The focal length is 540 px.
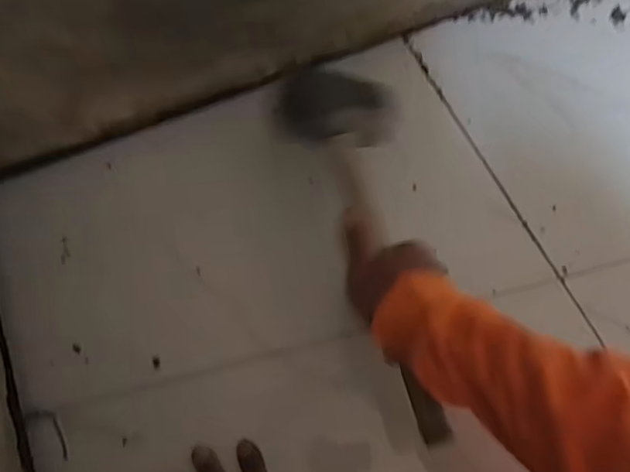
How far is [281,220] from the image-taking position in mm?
520

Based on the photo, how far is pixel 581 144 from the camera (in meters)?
0.561

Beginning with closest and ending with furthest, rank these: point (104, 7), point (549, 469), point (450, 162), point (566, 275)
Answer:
point (549, 469), point (104, 7), point (566, 275), point (450, 162)

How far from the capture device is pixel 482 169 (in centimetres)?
55.3

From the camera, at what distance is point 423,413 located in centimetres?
36.8

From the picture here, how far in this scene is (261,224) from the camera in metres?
0.521

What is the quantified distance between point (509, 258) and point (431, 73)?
0.228 m

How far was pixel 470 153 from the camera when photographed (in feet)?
1.841

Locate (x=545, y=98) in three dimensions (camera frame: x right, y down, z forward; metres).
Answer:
(0.249, -0.148, 0.587)

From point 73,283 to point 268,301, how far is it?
0.600ft

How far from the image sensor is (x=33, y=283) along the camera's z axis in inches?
20.24

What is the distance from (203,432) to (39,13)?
36.1 cm

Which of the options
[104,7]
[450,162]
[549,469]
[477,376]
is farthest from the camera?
[450,162]

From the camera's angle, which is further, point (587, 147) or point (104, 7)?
point (587, 147)

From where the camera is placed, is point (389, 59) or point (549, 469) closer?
point (549, 469)

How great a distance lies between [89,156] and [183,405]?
10.90 inches

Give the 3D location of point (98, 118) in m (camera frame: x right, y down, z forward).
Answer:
(-0.213, -0.116, 0.536)

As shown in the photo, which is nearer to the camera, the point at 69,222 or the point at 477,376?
the point at 477,376

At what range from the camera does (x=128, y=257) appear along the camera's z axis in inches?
20.09

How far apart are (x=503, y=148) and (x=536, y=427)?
35.6 centimetres

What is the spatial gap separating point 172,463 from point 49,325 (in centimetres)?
17.1

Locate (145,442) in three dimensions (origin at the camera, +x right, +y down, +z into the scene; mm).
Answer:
(-143, 174, 457)

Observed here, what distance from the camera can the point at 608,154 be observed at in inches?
21.95
